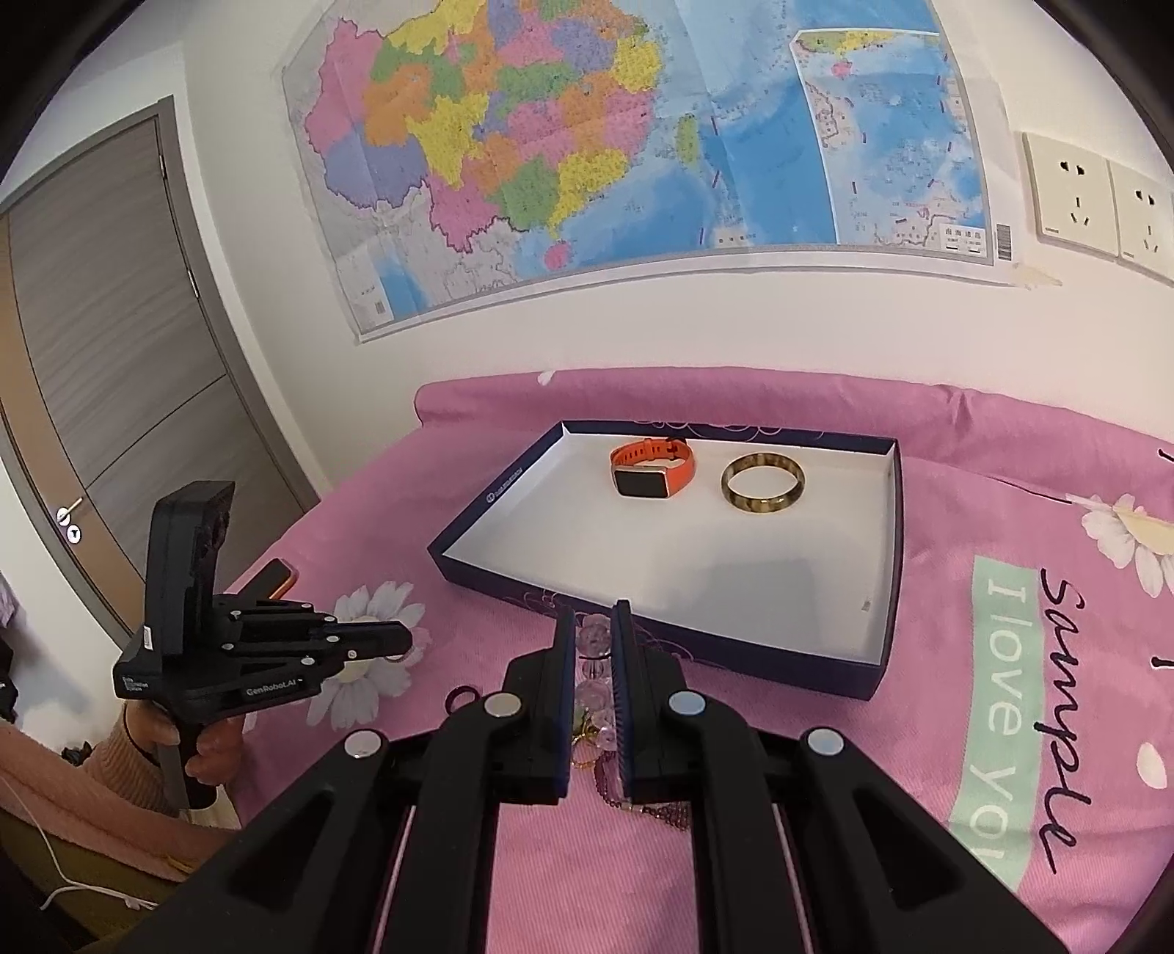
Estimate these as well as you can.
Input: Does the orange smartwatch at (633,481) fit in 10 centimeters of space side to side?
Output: yes
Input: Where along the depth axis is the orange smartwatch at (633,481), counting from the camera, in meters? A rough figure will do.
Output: Roughly 0.34 meters.
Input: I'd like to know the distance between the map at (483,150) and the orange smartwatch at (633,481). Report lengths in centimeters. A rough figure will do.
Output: About 40 centimeters apart.
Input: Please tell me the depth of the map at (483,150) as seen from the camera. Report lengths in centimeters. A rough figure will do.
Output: I'd say 37 centimeters.
